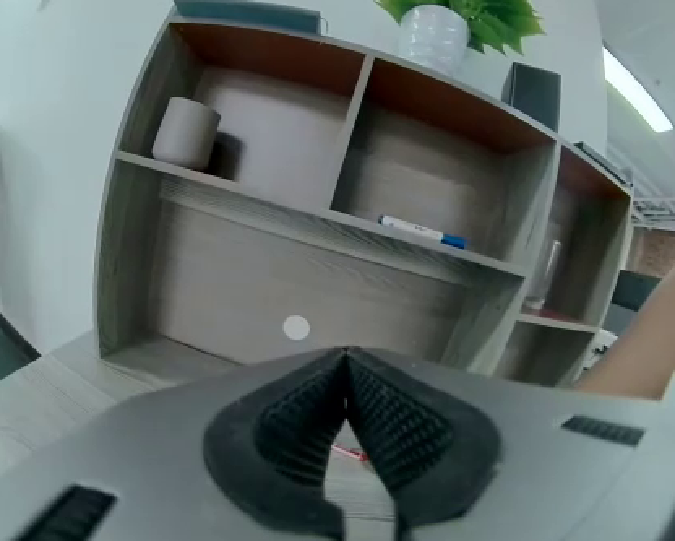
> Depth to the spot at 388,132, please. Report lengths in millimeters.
372 mm.
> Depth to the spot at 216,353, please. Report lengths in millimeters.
466 mm.
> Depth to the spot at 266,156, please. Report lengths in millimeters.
383 mm.
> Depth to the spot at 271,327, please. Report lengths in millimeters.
457 mm.
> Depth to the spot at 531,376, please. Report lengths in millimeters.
470 mm.
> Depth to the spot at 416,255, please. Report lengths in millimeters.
412 mm.
